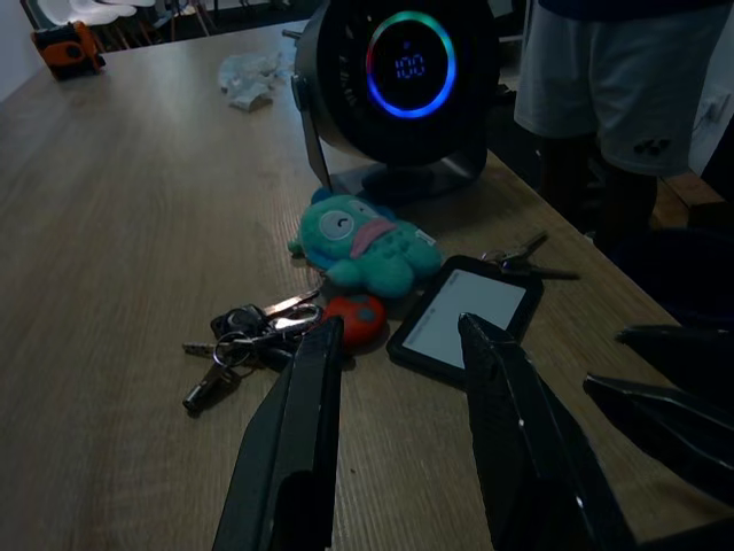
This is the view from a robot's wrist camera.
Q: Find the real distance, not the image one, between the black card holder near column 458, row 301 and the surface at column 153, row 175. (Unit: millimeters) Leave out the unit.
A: 404
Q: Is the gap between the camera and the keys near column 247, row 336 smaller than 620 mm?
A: yes
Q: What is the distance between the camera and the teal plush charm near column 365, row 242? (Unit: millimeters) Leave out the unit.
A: 317
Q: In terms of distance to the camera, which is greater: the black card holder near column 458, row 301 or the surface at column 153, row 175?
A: surface at column 153, row 175
